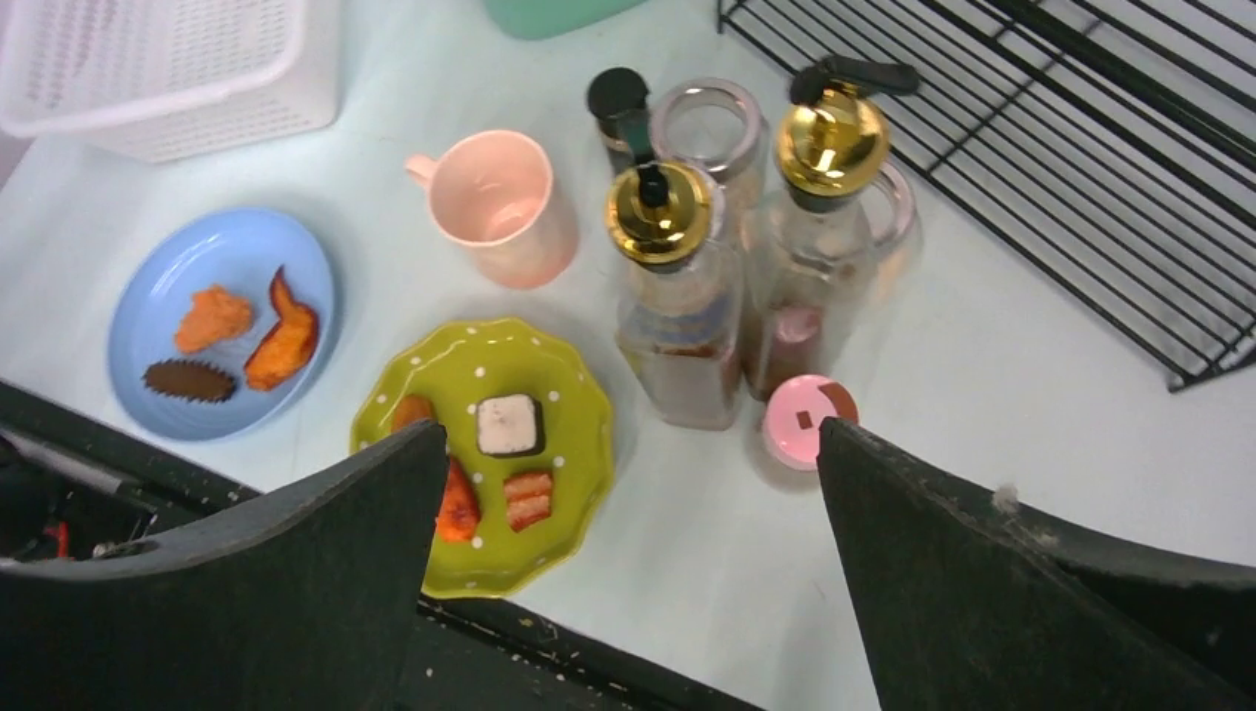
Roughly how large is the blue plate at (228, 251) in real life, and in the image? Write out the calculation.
Physical size ≈ 19.4 cm
Edge pixels: (114, 387), (328, 262)
Size in the image = √((328 - 114)² + (387 - 262)²) = 248 px
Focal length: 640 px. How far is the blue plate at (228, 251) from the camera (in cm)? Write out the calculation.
Distance from the camera = focal length × physical size / size in the image = 640 × 19.4 / 248 = 50.1 cm
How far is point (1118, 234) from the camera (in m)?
0.43
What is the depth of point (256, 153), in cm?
57.4
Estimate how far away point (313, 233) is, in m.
0.54
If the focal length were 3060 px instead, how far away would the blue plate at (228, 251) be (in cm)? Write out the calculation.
Distance from the camera = focal length × physical size / size in the image = 3060 × 19.4 / 248 = 239.4 cm
